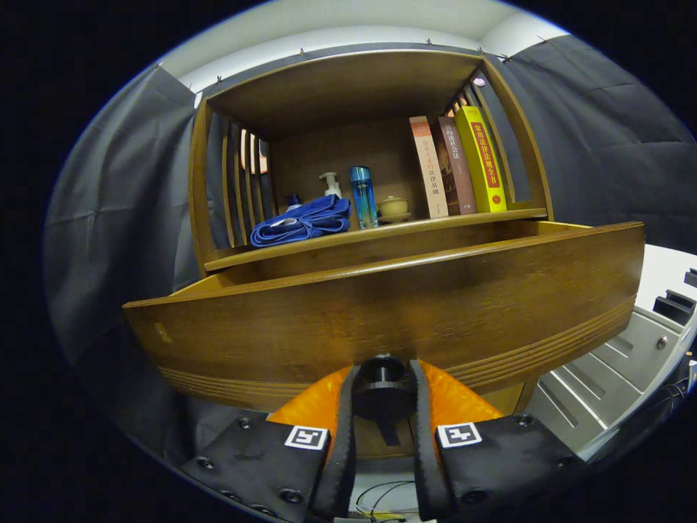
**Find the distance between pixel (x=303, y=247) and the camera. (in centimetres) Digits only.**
33.0

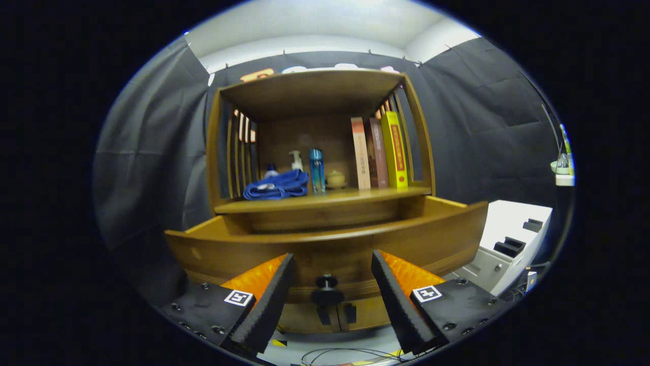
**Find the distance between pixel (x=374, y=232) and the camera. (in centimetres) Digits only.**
18.2

